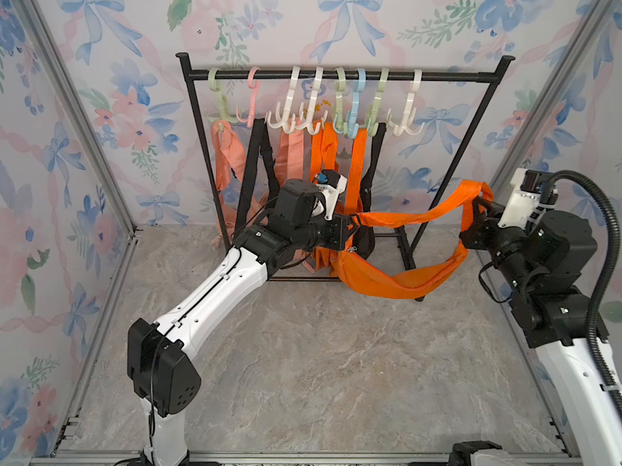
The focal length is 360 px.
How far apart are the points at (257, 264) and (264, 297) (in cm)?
52.8
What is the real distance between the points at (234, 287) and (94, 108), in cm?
74.1
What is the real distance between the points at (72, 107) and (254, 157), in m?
0.51
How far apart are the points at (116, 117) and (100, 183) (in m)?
0.22
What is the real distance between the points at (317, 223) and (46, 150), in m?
0.67
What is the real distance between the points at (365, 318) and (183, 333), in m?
0.66
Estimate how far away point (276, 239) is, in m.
0.59
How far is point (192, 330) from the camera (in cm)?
48.1
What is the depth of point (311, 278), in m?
1.09
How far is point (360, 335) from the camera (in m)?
0.98
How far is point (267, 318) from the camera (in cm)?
101.9
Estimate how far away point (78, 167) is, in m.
0.98
